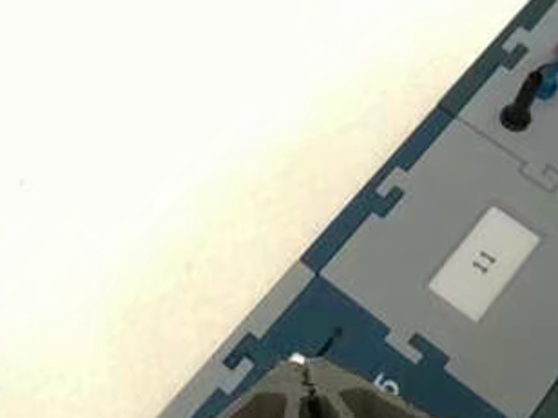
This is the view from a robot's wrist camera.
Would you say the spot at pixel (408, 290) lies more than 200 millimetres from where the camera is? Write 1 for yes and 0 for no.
1
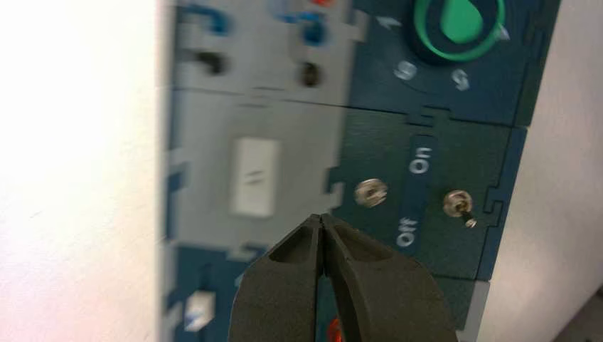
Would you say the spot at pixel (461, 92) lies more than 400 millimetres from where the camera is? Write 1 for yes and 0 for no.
0
